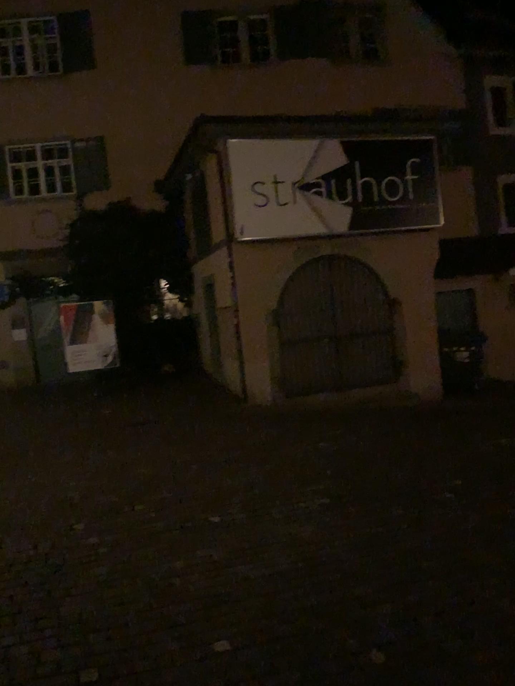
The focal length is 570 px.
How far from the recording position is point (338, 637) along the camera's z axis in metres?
2.74

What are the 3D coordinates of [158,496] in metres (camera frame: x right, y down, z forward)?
(-0.85, 1.39, 4.94)

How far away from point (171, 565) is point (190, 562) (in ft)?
0.39

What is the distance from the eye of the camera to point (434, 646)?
265 cm

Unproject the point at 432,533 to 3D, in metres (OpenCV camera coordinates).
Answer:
(1.23, 1.39, 4.00)

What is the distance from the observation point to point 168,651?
2674mm

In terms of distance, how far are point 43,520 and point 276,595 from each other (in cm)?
216

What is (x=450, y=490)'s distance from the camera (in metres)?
4.90

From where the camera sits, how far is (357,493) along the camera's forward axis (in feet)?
16.1

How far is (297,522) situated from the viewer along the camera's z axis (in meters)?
4.26

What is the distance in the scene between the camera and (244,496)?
489 centimetres

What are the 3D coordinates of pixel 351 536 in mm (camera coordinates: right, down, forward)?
(665, 1403, 3980)

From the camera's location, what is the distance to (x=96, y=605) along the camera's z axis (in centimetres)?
311

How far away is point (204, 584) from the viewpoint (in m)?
3.32
